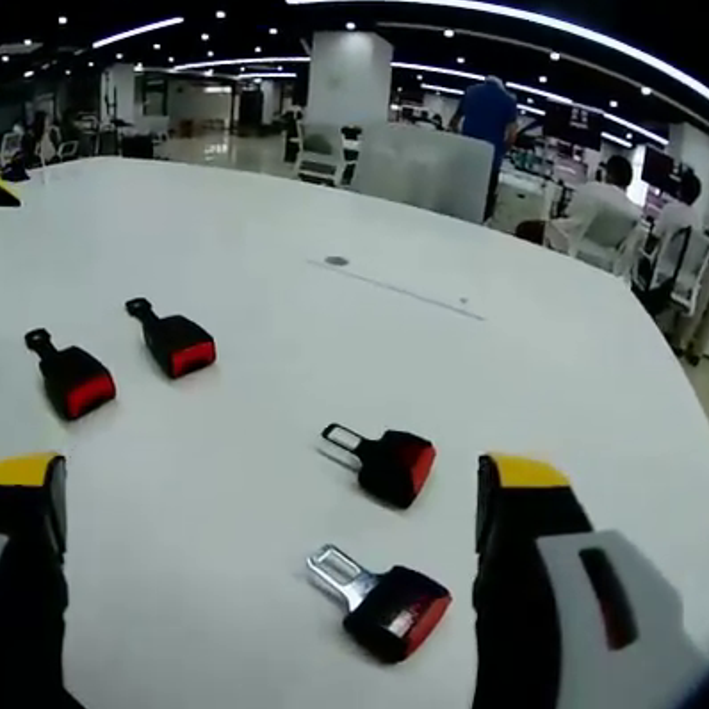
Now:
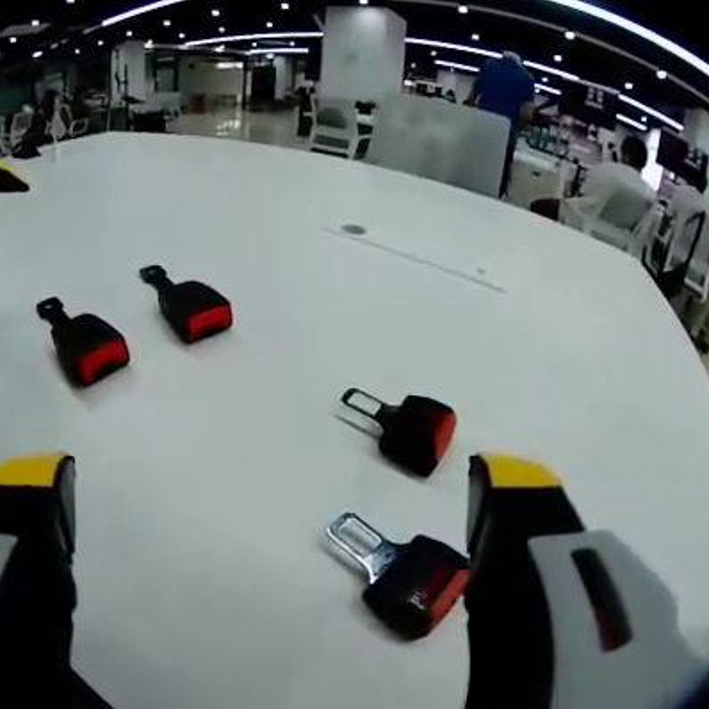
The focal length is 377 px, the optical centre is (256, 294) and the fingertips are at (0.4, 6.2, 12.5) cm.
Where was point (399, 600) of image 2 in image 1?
[378, 627]
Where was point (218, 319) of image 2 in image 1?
[201, 355]
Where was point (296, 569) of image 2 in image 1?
[278, 598]
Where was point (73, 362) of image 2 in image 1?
[61, 395]
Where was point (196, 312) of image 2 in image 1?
[181, 347]
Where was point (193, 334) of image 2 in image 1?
[177, 368]
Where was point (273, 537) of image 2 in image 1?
[255, 567]
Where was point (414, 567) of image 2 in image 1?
[392, 596]
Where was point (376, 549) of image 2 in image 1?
[355, 579]
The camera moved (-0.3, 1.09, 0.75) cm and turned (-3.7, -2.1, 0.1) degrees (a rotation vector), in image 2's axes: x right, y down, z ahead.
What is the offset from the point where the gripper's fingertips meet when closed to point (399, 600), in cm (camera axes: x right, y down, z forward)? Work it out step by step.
Same point in image 1: (378, 627)
Lens distortion: too large to triangulate
Estimated depth ≈ 12.7 cm
Right of the camera ≈ 6.9 cm
Down from the camera ≈ 14.8 cm
Offset = (right, down, depth) − fingertips = (6.9, 14.8, 12.7) − (0.4, 6.2, 12.5) = (6.5, 8.6, 0.2) cm
If I closed now, would that point be between the fingertips? no
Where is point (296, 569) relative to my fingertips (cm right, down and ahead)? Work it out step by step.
Same point in image 1: (278, 598)
Lens distortion: too large to triangulate
Estimated depth ≈ 16.4 cm
Right of the camera ≈ 2.2 cm
Down from the camera ≈ 14.9 cm
Offset = (right, down, depth) − fingertips = (2.2, 14.9, 16.4) − (0.4, 6.2, 12.5) = (1.8, 8.7, 3.9) cm
If I closed now, would that point be between the fingertips? no
